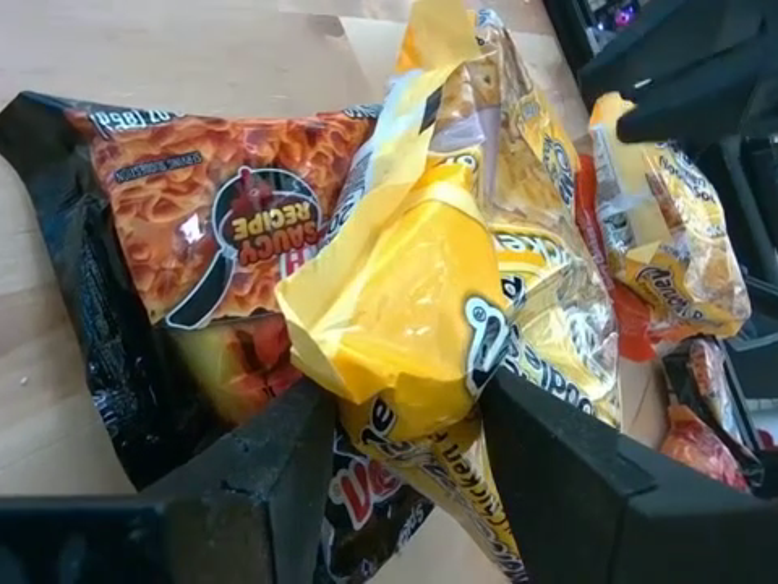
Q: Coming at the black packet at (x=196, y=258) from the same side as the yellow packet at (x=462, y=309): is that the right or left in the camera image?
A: right
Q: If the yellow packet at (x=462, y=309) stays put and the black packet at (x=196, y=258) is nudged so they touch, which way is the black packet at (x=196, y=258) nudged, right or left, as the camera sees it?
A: right
